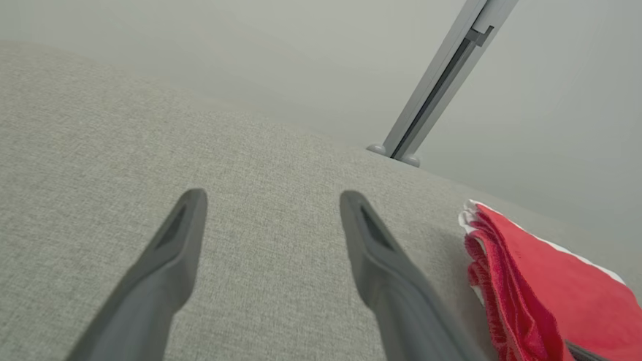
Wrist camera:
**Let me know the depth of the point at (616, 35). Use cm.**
60.2 cm

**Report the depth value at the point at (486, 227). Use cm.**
25.9 cm

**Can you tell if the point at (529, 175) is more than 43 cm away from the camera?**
Yes

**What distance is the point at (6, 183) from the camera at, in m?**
0.194 m

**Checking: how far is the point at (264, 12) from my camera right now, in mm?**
576 mm

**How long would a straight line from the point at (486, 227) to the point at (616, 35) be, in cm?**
56.9 cm

